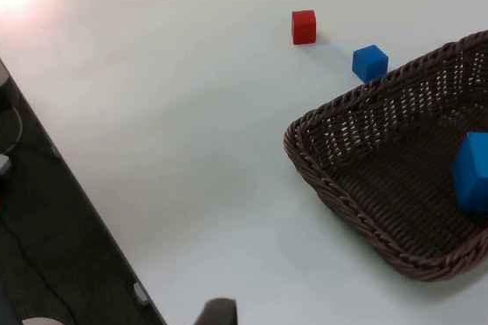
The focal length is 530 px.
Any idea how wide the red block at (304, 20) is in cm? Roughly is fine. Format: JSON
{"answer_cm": 3}
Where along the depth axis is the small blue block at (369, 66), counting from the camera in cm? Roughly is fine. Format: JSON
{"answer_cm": 60}
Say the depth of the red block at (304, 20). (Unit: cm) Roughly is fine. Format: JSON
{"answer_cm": 66}
